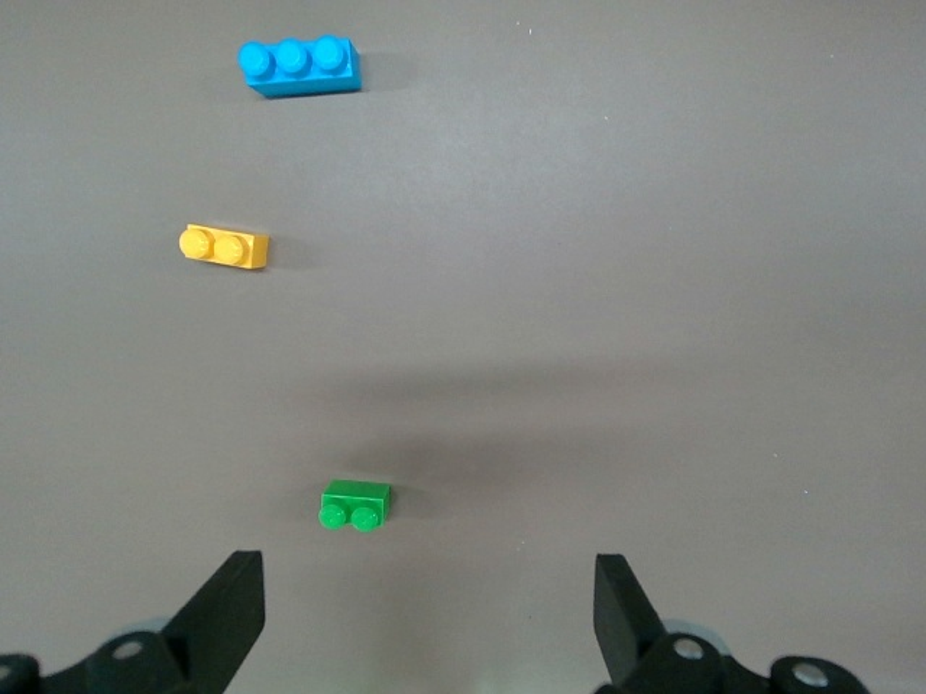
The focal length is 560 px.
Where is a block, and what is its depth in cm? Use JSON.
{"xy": [323, 65], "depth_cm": 47.1}
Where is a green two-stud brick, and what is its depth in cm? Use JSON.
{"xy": [352, 502], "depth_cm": 55.5}
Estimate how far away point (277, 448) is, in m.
0.587
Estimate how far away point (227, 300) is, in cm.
55.8
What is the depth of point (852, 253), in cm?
53.6
